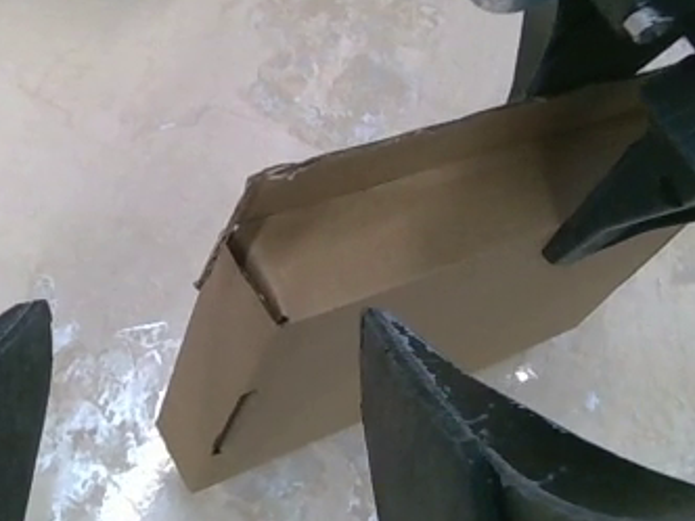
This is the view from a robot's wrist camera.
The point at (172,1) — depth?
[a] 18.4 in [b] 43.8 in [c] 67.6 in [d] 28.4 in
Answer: a
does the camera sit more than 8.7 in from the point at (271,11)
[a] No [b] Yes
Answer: b
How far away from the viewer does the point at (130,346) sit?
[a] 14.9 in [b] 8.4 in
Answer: a
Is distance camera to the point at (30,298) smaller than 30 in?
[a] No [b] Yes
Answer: b
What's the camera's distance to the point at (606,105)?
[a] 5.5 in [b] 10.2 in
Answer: b
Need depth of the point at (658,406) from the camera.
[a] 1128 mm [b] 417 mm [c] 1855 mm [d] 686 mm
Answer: b
